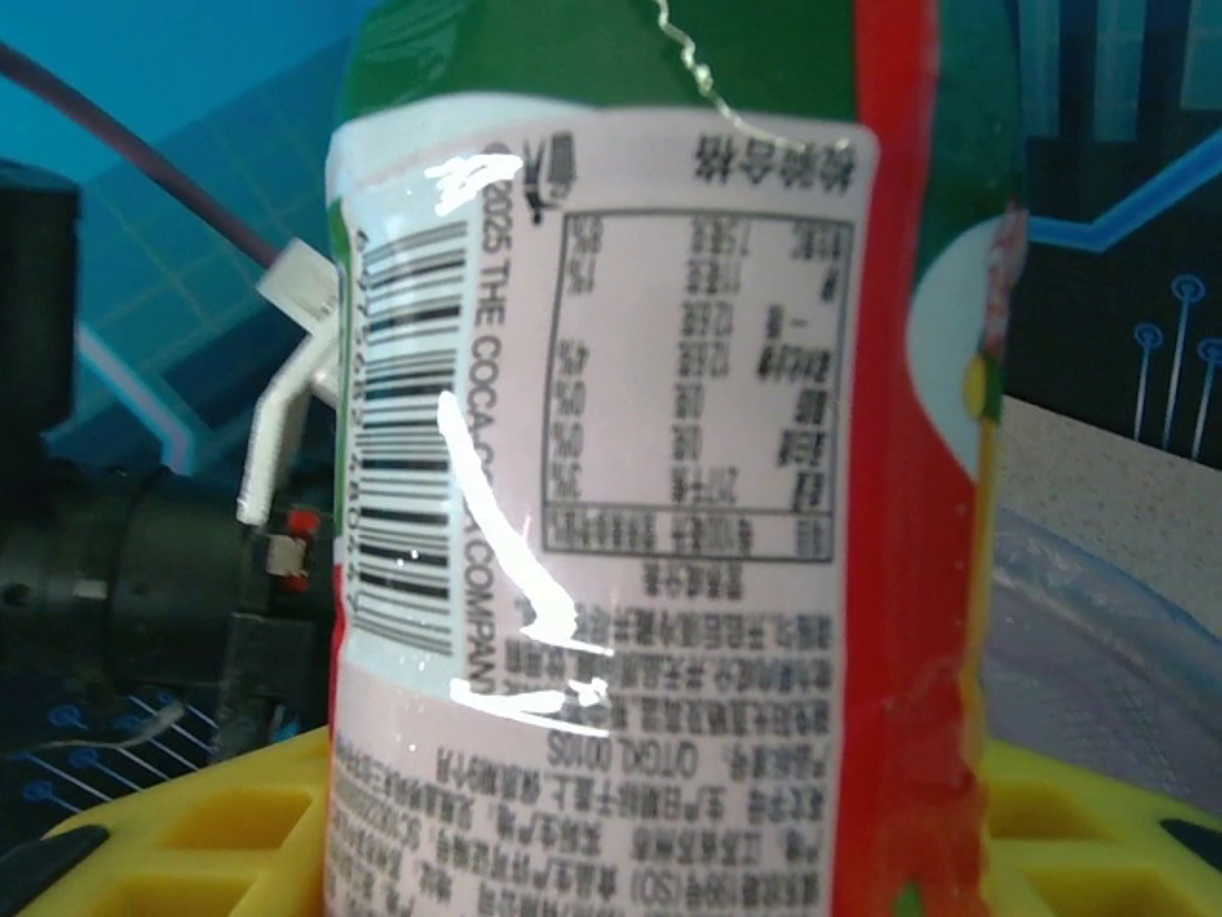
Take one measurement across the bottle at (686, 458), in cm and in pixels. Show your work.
Real size: about 5.1 cm
Endpoints: (338, 457), (989, 459)
Size in the image = sqrt((989 - 338)^2 + (459 - 457)^2) = 651 px
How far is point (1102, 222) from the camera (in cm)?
44.7
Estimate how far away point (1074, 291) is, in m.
0.492
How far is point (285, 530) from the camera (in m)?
0.180
